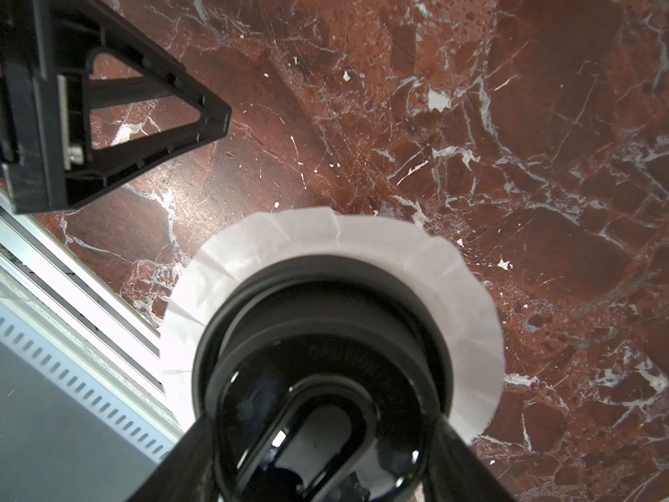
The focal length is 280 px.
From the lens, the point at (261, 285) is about 8.4 centimetres away.
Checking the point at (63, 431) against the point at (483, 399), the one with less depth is the point at (483, 399).
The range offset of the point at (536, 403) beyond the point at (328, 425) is 25.8 centimetres.
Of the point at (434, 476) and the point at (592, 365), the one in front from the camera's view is the point at (434, 476).
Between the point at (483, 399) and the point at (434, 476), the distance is 3.4 centimetres.
